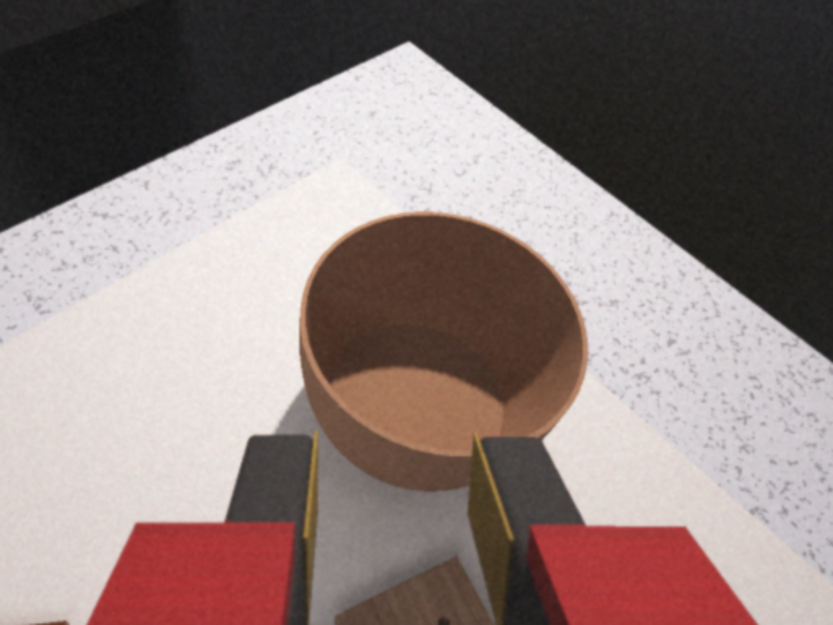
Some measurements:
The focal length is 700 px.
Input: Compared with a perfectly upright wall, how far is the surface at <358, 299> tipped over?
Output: Roughly 15 degrees
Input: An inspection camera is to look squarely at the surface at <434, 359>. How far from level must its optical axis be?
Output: Roughly 90 degrees
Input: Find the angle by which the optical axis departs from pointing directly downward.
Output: Roughly 36 degrees
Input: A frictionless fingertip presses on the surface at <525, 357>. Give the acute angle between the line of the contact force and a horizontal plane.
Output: Roughly 15 degrees
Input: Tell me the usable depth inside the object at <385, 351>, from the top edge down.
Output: Roughly 8.9 centimetres
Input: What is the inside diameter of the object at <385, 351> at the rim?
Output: Roughly 14.5 centimetres
